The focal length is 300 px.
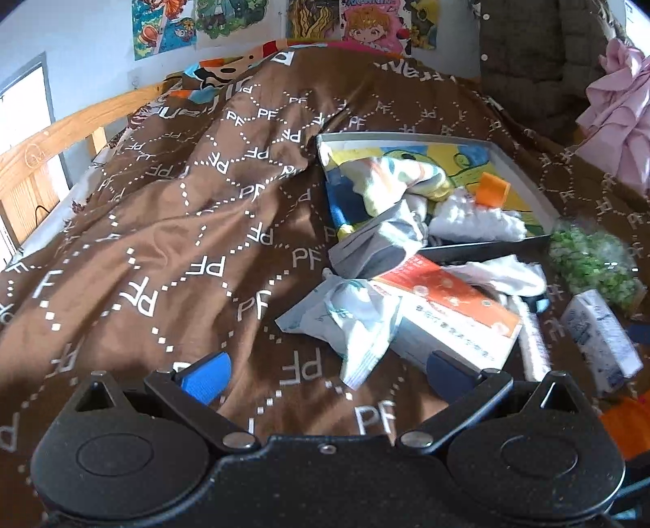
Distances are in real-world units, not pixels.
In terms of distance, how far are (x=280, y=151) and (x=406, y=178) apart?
0.586 feet

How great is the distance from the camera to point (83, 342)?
0.453ft

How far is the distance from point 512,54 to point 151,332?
98.7 cm

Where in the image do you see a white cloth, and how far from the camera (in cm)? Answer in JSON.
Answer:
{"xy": [479, 219], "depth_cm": 33.5}

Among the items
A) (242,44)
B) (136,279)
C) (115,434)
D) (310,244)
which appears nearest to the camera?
(115,434)

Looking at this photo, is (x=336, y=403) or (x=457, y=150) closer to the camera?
(x=336, y=403)

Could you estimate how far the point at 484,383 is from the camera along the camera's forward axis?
0.277 ft

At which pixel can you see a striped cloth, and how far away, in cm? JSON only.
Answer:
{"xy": [402, 179], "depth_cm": 35.5}

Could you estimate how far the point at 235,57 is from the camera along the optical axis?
75.8cm

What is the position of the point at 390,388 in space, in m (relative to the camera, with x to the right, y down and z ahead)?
(0.048, 0.084, 0.220)

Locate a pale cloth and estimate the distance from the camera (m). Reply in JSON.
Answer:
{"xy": [349, 321], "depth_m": 0.206}

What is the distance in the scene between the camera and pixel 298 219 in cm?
33.3

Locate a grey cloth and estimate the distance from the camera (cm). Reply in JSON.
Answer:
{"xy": [374, 244], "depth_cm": 24.9}

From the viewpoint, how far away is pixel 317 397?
0.684 ft

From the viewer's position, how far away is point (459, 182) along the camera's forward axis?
0.458 metres

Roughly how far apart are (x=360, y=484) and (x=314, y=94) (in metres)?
0.583

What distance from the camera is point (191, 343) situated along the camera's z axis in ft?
0.655

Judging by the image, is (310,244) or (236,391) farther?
(310,244)

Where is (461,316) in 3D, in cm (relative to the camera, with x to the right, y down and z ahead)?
(10.8, 3.0, 22.9)

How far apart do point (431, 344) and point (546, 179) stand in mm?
505

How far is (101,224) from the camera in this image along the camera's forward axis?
0.197 m
